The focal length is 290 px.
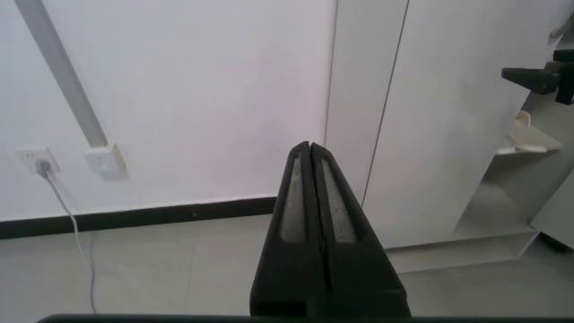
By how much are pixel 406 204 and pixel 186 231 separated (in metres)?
0.520

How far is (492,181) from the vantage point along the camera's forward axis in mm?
712

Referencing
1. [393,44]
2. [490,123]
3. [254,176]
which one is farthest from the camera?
[254,176]

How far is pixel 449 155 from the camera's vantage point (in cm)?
44.8

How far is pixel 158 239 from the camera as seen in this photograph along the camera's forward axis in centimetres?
71.5

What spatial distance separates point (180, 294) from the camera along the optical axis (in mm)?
626

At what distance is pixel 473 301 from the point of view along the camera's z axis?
2.087 feet

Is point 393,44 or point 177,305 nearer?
point 393,44

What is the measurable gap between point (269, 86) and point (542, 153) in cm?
56.9

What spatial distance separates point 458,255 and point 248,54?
674 millimetres

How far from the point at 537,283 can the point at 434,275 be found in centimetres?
24.2

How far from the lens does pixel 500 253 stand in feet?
2.355

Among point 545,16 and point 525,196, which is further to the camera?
point 525,196

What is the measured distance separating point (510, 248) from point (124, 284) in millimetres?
928

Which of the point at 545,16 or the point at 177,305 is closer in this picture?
the point at 545,16

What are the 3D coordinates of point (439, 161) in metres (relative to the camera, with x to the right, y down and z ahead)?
(0.242, -0.004, 0.452)

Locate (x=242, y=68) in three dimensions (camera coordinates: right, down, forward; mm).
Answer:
(-80, -179, 551)

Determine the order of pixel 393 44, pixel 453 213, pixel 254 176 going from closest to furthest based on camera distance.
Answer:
pixel 393 44, pixel 453 213, pixel 254 176

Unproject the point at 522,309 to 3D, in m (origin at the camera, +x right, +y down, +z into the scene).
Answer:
(0.519, 0.320, 0.625)

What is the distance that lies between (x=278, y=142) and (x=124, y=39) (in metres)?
0.346

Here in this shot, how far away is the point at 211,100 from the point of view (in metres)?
0.577

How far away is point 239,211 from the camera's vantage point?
0.744m

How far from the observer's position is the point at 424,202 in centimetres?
51.2
